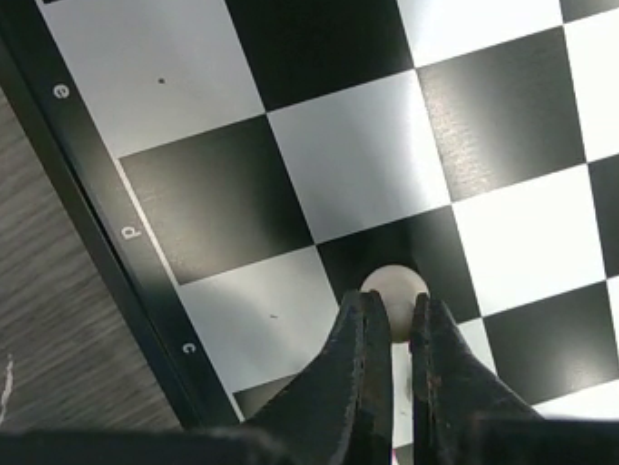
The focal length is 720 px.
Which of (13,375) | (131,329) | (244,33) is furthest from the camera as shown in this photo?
(13,375)

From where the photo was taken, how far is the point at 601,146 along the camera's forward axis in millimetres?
149

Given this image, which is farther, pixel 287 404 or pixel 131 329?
pixel 131 329

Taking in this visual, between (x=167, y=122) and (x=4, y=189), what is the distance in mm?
49

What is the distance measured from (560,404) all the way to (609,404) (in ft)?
0.04

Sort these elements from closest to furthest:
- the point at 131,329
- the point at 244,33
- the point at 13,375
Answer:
the point at 244,33 < the point at 131,329 < the point at 13,375

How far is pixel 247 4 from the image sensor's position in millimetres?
138

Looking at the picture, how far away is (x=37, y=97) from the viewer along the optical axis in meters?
0.15

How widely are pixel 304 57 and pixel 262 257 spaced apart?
0.149 ft

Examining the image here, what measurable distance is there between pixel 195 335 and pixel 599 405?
10.6 centimetres

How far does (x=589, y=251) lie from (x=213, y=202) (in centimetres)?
8.7

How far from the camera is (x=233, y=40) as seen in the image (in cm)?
14.1

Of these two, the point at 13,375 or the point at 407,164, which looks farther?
the point at 13,375

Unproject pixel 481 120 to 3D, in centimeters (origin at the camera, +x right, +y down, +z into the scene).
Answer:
(3.7, -2.4, 14.7)

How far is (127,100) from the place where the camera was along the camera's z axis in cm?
14.7

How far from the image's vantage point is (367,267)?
163mm

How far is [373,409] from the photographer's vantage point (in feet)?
0.28

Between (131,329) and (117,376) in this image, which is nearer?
(131,329)

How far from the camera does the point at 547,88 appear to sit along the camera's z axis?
0.472 feet

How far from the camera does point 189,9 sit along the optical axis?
139 mm

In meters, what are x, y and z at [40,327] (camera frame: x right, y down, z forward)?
(-0.066, 0.024, 0.188)

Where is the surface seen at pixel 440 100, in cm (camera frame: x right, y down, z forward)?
(2.7, -2.7, 14.5)
